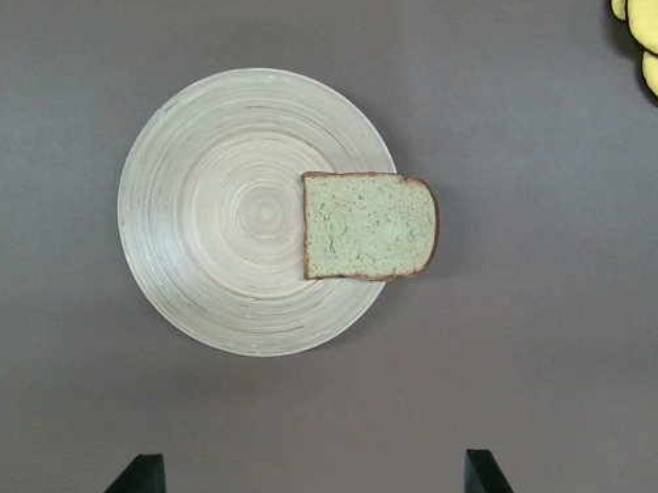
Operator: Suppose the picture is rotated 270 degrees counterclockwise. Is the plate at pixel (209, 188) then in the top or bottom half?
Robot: Top.
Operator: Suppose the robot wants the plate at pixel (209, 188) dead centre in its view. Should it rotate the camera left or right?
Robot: Left.
